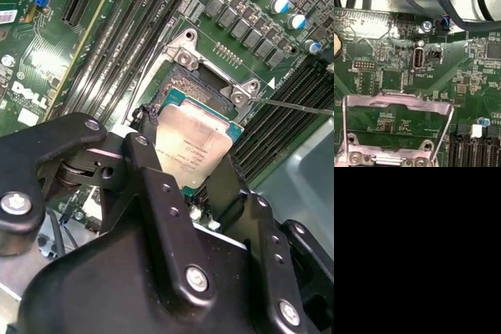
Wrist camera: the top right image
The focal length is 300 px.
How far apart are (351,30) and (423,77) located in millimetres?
64

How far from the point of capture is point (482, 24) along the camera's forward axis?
22.2cm

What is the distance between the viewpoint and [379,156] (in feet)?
0.67

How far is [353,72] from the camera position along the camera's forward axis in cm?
21.5

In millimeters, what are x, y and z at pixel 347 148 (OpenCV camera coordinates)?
(-50, 46, 203)

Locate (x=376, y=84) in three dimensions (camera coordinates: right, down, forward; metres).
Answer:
(-0.030, 0.001, 0.217)

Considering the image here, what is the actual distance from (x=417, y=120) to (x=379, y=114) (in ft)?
0.09

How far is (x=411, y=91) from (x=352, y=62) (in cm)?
4.9

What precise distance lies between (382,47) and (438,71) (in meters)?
0.04

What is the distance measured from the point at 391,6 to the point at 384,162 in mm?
121

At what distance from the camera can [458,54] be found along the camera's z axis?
0.751 feet

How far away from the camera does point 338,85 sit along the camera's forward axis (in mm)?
212

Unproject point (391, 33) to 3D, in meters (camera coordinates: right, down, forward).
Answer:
(-0.020, -0.037, 0.223)

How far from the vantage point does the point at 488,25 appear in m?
0.22

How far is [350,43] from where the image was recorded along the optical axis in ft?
0.71

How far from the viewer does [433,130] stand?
218 mm

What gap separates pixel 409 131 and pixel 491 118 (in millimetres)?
62

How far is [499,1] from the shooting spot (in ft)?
0.83
